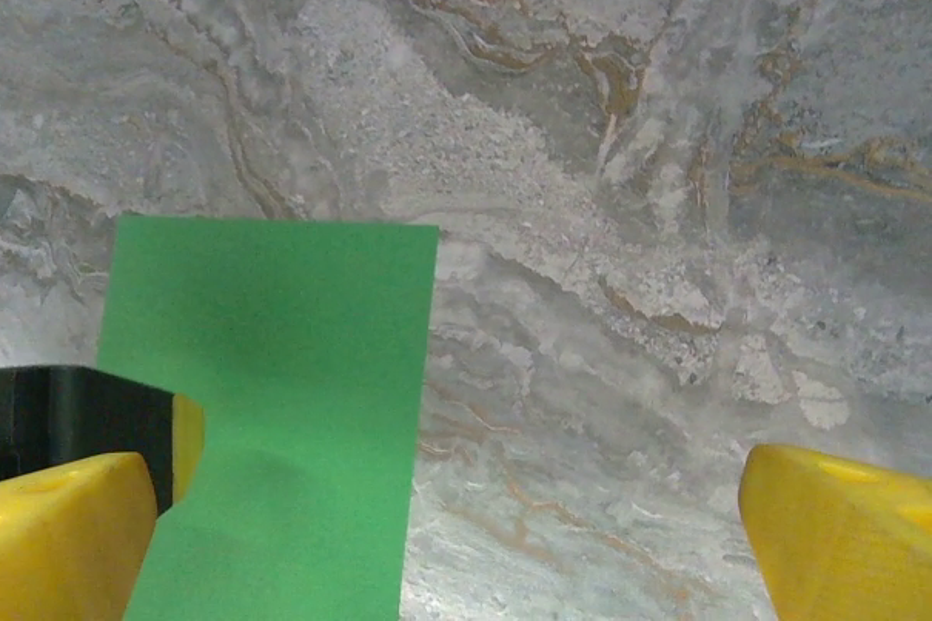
What is the remaining forward travel for the fingers to reach the green paper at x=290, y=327? In cm, please. Say it as you would aloud.
fifteen centimetres

Which direction and how far sideways to align the fingertips with the green paper? In cm, please. Say it as you would aloud.
seven centimetres to the left

